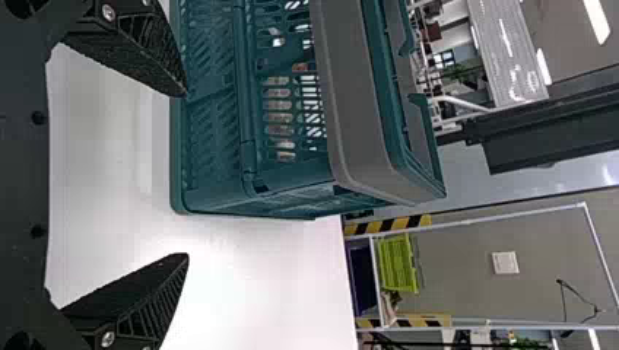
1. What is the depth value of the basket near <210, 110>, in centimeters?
approximately 34.3 centimeters
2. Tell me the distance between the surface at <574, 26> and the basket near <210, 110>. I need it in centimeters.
approximately 559.0 centimeters
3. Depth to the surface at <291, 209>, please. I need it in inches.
approximately 18.1 inches
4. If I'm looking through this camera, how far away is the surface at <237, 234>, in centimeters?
approximately 42.1 centimeters
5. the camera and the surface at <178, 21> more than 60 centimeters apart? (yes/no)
no
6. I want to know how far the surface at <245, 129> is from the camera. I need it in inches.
approximately 11.9 inches
